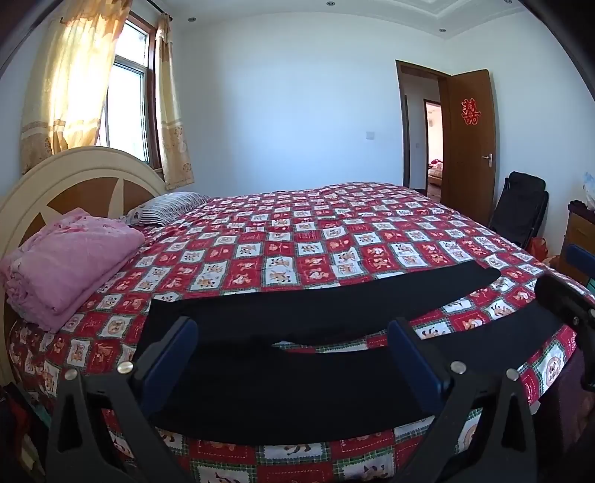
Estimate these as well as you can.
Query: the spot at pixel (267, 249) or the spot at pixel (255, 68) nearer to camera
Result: Pretty sure it's the spot at pixel (267, 249).
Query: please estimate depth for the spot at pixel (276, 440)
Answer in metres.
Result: The spot at pixel (276, 440) sits about 0.22 m away.
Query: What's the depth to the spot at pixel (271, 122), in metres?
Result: Roughly 2.17 m from the viewpoint.
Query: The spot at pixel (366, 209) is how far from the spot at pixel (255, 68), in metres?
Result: Straight line: 2.11 m.
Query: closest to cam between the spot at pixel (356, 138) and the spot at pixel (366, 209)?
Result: Should be the spot at pixel (366, 209).
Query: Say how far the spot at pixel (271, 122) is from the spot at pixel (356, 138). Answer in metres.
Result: About 0.96 m, straight-line.
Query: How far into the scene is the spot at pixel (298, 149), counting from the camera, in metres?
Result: Roughly 2.31 m.
